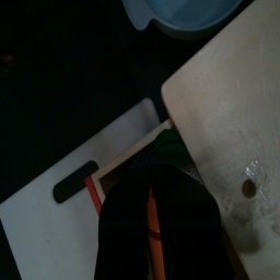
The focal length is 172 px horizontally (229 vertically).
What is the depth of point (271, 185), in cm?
10.8
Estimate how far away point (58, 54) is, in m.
0.25
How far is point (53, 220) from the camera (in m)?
0.26
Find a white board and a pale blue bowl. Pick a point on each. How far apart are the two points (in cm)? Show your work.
White board: pixel (66, 224), depth ≈ 25.1 cm
Pale blue bowl: pixel (180, 13), depth ≈ 21.7 cm
Gap in the image plane ≈ 26.7 cm
Depth gap = 25.1 − 21.7 = 3.4 cm
Straight-line distance = √(gap in the image plane² + depth gap²) = √(26.7² + 3.4²) = 26.9 cm
